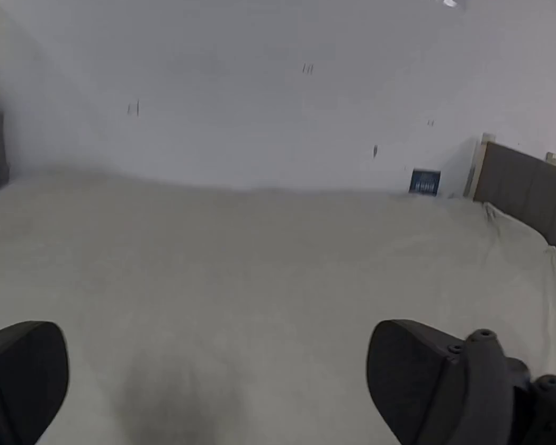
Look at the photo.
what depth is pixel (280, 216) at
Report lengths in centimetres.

Looks like 90.5 centimetres.

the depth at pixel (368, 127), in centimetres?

That's 115.5 centimetres.

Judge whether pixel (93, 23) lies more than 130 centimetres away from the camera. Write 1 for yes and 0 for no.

0

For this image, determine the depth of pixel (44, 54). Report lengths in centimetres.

It's 77.3 centimetres away.

